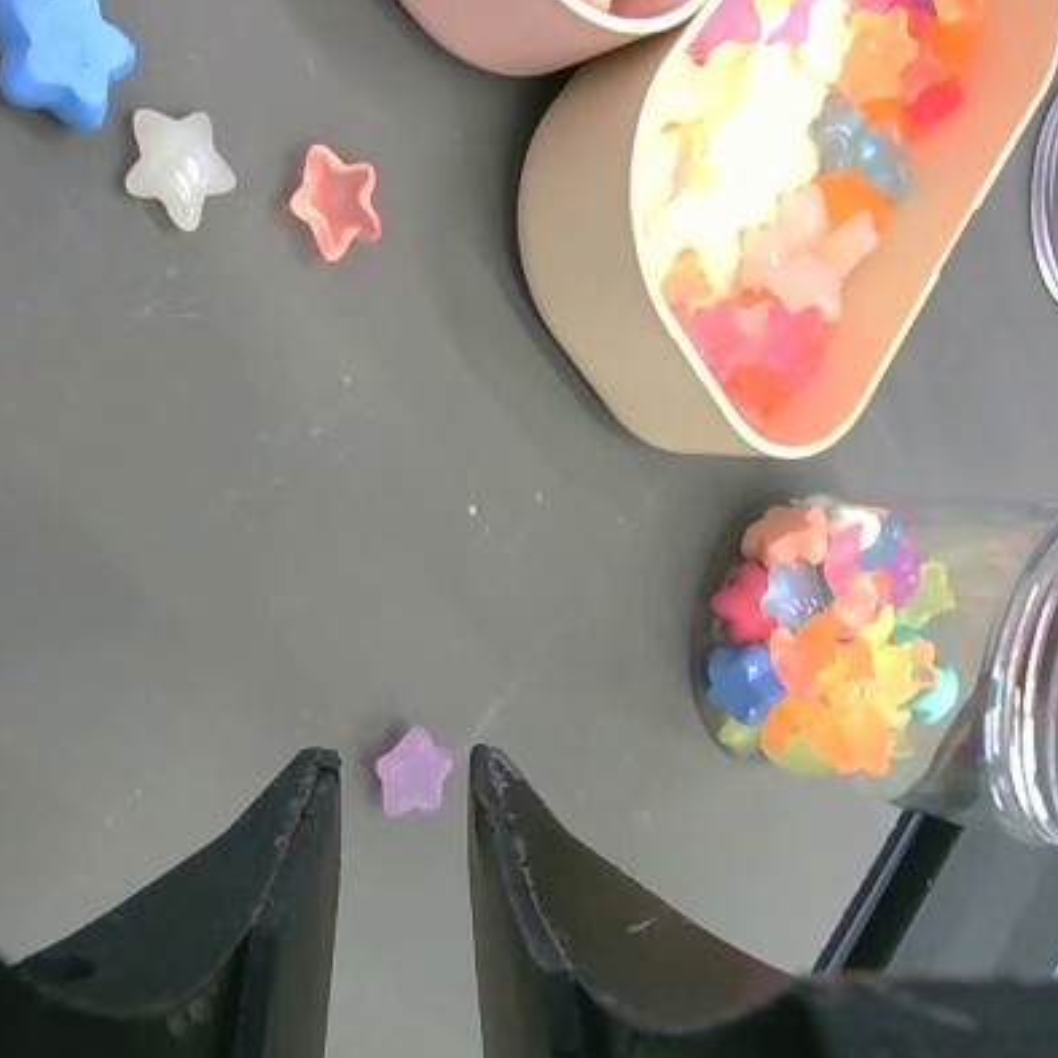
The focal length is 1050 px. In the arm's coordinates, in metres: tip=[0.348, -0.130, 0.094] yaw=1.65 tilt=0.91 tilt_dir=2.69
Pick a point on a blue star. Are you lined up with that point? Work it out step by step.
Blue star: pixel (63, 49)
Where the gripper would land if it went straight down: (192, 696)
Error right in the picture ~ -0.027 m
Error up in the picture ~ 0.114 m
Picture right, in the arm's axes = (cos(yaw), sin(yaw)) = (cos(1.65), sin(1.65)) = (-0.079, 0.997)
Picture up, in the arm's axes = (-sin(yaw), cos(yaw)) = (-0.997, -0.079)
Move = error right * picture right + error up * picture up = -0.027 * (-0.079, 0.997) + 0.114 * (-0.997, -0.079) = (-0.112, -0.036) m
Target = tip + move = (0.348, -0.130) + (-0.112, -0.036) = (0.236, -0.166) m
Length of the move = sqrt((-0.112)**2 + (-0.036)**2) = 0.118 m
Lined up (within 0.02 m)? 0.118 >= 0.02, so no
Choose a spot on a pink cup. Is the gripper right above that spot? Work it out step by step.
Pink cup: pixel (503, 33)
Where the gripper would land if it went straight down: (192, 696)
Error right in the picture ~ 0.059 m
Error up in the picture ~ 0.133 m
Picture right, in the arm's axes = (cos(yaw), sin(yaw)) = (cos(1.65), sin(1.65)) = (-0.079, 0.997)
Picture up, in the arm's axes = (-sin(yaw), cos(yaw)) = (-0.997, -0.079)
Move = error right * picture right + error up * picture up = 0.059 * (-0.079, 0.997) + 0.133 * (-0.997, -0.079) = (-0.137, 0.048) m
Target = tip + move = (0.348, -0.130) + (-0.137, 0.048) = (0.211, -0.082) m
Length of the move = sqrt((-0.137)**2 + 0.048**2) = 0.145 m
Lined up (within 0.02 m)? 0.145 >= 0.02, so no
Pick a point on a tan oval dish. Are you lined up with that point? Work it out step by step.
Tan oval dish: pixel (581, 210)
Where the gripper would land if it went straight down: (192, 696)
Error right in the picture ~ 0.078 m
Error up in the picture ~ 0.100 m
Picture right, in the arm's axes = (cos(yaw), sin(yaw)) = (cos(1.65), sin(1.65)) = (-0.079, 0.997)
Picture up, in the arm's axes = (-sin(yaw), cos(yaw)) = (-0.997, -0.079)
Move = error right * picture right + error up * picture up = 0.078 * (-0.079, 0.997) + 0.100 * (-0.997, -0.079) = (-0.106, 0.070) m
Target = tip + move = (0.348, -0.130) + (-0.106, 0.070) = (0.242, -0.060) m
Length of the move = sqrt((-0.106)**2 + 0.070**2) = 0.127 m
Lined up (within 0.02 m)? 0.127 >= 0.02, so no
